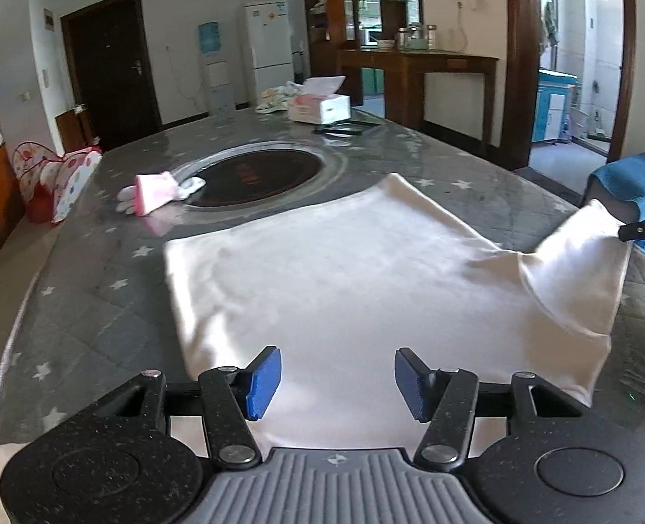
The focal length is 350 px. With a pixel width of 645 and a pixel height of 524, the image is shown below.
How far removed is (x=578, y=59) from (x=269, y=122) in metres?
3.818

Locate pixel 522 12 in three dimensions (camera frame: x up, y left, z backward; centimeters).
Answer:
(156.0, -120.9, -145.5)

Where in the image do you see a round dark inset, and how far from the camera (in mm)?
[257, 176], 519 mm

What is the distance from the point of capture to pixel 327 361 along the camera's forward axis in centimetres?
21.9

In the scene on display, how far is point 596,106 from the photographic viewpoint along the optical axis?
8.890 feet

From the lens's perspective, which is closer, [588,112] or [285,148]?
[285,148]

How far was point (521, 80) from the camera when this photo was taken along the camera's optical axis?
1750 mm

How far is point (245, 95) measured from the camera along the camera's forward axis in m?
3.958

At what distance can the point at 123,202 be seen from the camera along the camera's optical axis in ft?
1.508

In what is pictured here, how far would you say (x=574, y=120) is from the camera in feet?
8.823

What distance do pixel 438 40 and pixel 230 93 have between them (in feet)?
9.054

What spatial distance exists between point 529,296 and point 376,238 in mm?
153

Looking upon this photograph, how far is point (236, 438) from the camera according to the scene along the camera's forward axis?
6.5cm

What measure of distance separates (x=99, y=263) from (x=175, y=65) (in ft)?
14.037

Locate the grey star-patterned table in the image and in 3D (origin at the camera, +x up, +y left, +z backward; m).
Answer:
(103, 279), at (-0.018, 0.246, -0.333)

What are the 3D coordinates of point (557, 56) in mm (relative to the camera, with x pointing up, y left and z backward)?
(2230, -2463, -2582)

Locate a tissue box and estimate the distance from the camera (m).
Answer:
[320,104], 0.682 m

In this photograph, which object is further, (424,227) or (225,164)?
(225,164)

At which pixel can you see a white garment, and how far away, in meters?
[336,288], 0.278 meters

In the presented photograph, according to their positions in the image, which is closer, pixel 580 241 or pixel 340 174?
pixel 580 241

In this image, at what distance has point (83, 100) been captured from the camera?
3.236 metres
